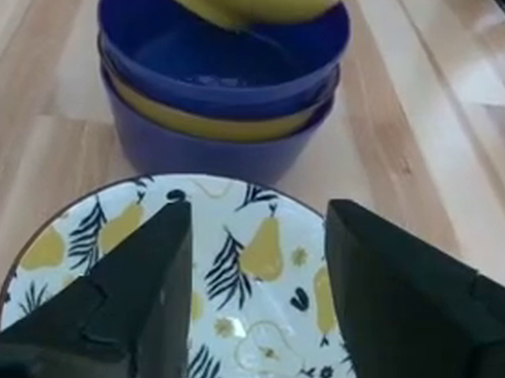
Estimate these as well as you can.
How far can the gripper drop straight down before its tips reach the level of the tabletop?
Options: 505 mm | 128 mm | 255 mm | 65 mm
128 mm
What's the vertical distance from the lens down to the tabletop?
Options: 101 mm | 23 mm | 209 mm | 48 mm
209 mm
